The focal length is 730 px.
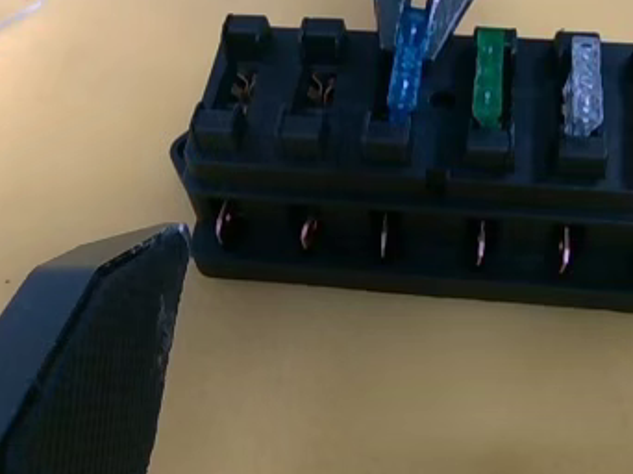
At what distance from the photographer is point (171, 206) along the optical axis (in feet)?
0.51

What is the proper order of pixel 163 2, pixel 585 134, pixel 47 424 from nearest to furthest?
pixel 47 424
pixel 585 134
pixel 163 2

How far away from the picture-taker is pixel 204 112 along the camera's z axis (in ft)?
0.41

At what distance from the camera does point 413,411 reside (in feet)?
0.42

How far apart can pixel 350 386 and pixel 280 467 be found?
1.8cm

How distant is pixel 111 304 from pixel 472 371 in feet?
0.24

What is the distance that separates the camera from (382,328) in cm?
13.6

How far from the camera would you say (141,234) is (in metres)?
0.10

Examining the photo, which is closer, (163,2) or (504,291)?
(504,291)

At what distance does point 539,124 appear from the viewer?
0.397ft

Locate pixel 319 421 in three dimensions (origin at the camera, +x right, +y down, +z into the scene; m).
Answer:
(0.001, 0.031, 0.127)

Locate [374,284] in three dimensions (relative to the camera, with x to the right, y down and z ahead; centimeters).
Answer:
(1.1, 0.9, 13.6)

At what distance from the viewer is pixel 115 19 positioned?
0.604 feet

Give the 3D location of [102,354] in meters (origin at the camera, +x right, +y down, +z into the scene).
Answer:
(-0.021, 0.012, 0.076)

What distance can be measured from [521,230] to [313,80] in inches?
1.78

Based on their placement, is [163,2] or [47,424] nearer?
[47,424]

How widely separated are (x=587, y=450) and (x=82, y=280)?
87 millimetres

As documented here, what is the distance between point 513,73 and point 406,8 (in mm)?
23

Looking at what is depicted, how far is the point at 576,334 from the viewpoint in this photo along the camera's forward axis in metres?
0.13

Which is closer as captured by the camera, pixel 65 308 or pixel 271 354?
pixel 65 308

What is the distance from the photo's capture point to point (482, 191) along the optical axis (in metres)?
0.12

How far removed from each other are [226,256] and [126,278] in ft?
0.18

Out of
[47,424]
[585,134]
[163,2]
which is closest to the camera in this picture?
[47,424]
